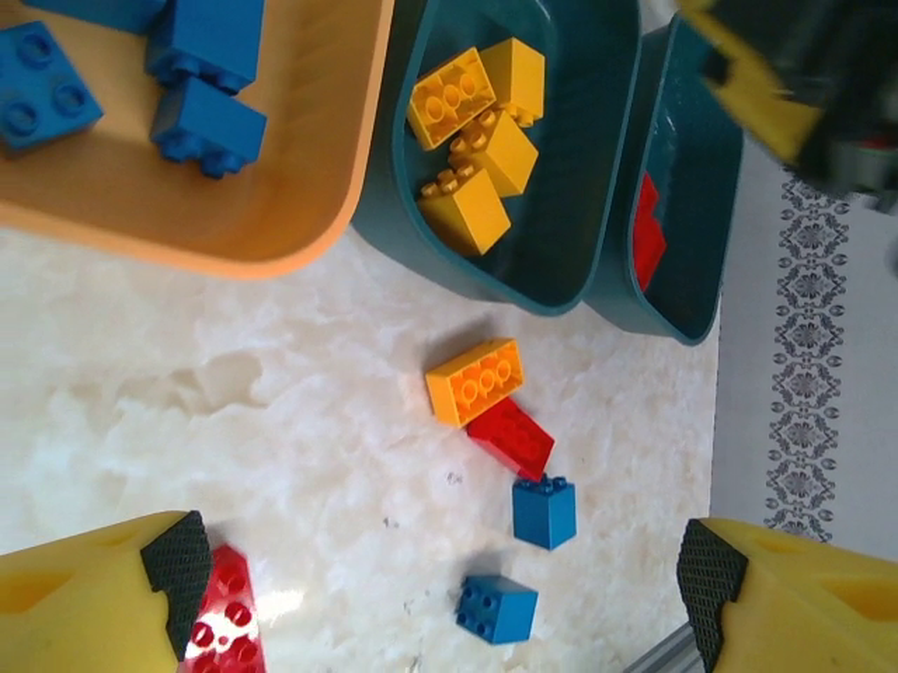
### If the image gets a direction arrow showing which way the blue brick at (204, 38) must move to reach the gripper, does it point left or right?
right

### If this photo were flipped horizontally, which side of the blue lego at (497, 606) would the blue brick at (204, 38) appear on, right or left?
right

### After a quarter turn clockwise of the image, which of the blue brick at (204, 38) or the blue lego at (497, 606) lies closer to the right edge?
the blue brick

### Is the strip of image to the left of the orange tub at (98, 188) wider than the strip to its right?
no

